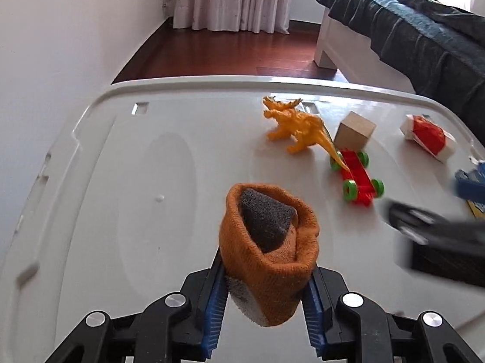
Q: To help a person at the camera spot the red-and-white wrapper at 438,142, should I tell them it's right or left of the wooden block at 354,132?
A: right
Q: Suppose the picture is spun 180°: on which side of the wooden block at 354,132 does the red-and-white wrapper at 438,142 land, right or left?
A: left
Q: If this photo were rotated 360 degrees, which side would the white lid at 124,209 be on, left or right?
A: left
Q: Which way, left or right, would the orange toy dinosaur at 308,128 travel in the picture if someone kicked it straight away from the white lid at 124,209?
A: right
